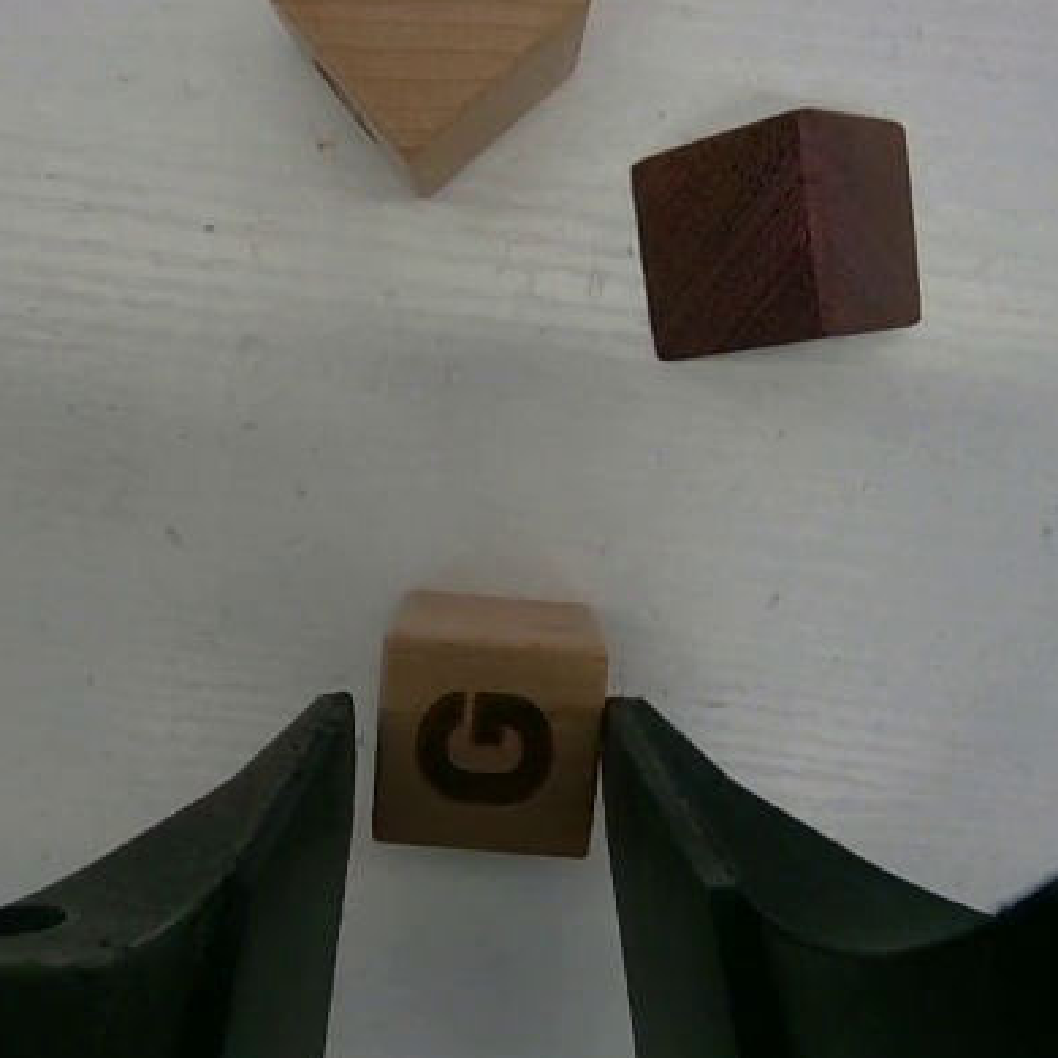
Input: Toward which side of the frame must the tan block at column 421, row 28 be moved to get to the dark brown block at column 774, row 234? Select left or right.
A) left
B) right
Output: B
Input: Would the dark brown block at column 774, row 234 be too wide to fit between fingers spread 20mm apart?
A) No
B) Yes
Output: B
Input: Measured from the tan block at column 421, row 28, is the dark brown block at column 774, row 234 up or down in the camera frame?
A) up
B) down
Output: B
